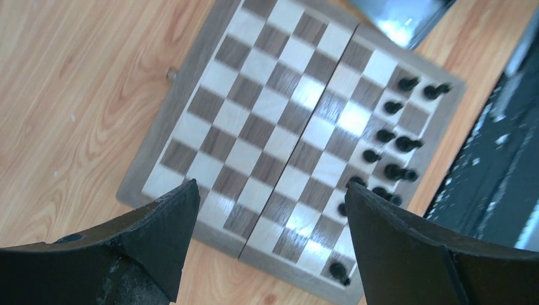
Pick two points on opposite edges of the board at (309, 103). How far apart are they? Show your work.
True size ≈ 28.6 cm
Edges: (233, 256), (353, 17)
Apparent size = √((353 - 233)² + (256 - 17)²) = 267 px
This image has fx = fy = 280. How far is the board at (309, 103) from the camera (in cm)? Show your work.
Distance = focal length × true size / apparent size = 280 × 28.6 / 267 = 30.0 cm
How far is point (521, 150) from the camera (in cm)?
33.7
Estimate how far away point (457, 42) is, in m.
0.33
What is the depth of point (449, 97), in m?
0.31
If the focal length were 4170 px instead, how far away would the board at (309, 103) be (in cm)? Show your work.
Distance = focal length × true size / apparent size = 4170 × 28.6 / 267 = 446.7 cm
